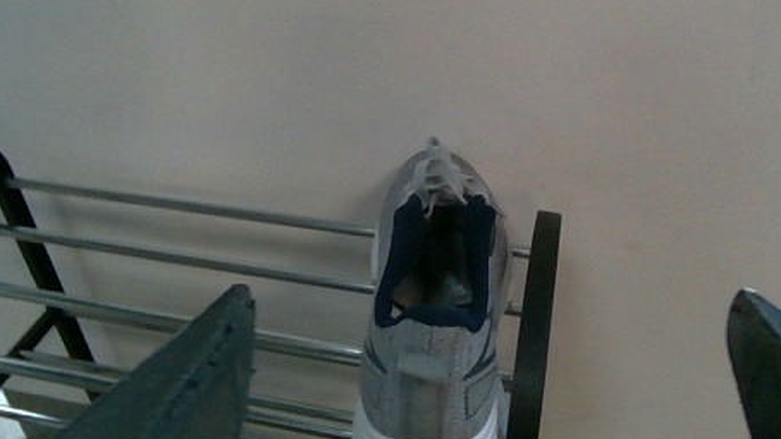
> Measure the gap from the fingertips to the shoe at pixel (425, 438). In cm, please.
That's about 27 cm.
